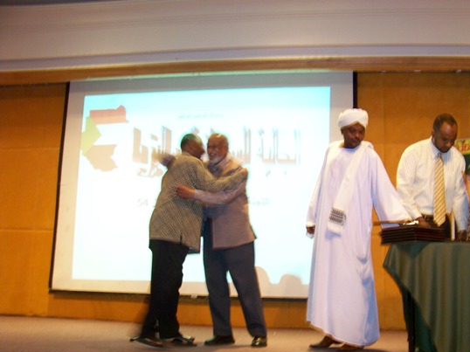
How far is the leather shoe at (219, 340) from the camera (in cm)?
400.0
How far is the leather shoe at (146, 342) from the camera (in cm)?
395.0
